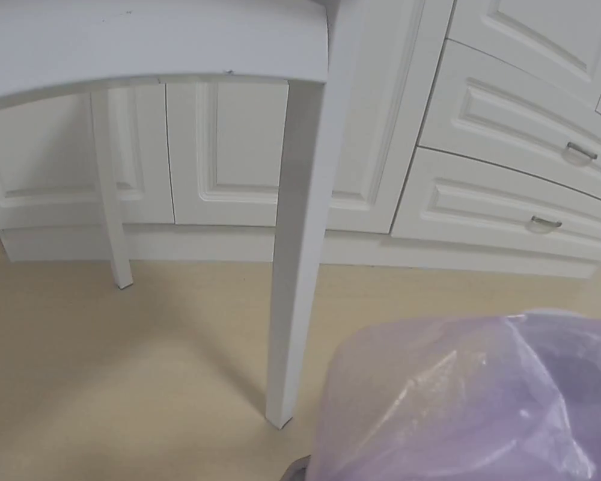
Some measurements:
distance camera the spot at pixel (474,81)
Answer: About 45.9 centimetres.
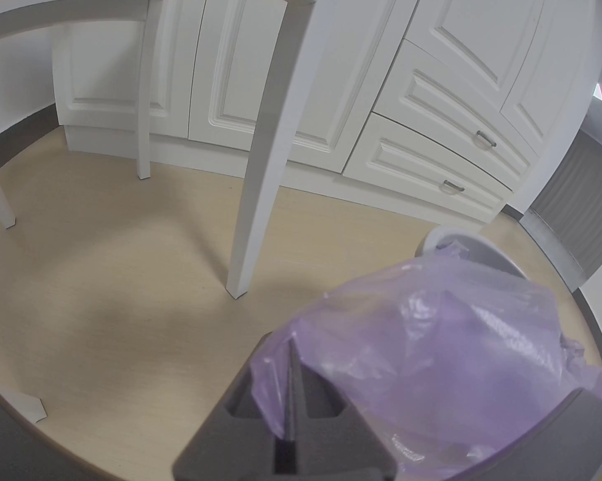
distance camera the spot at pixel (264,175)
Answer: About 17.5 centimetres.
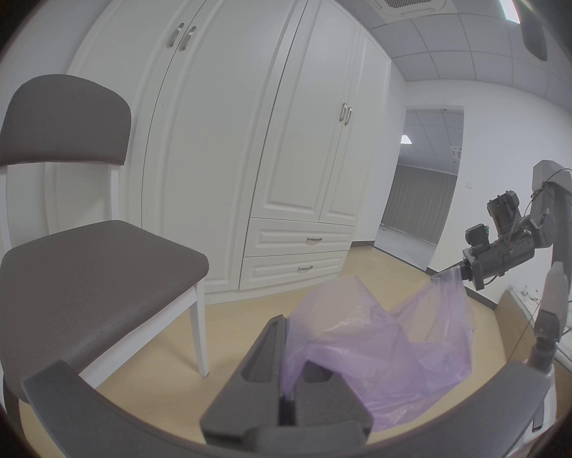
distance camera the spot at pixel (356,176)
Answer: About 94.6 centimetres.
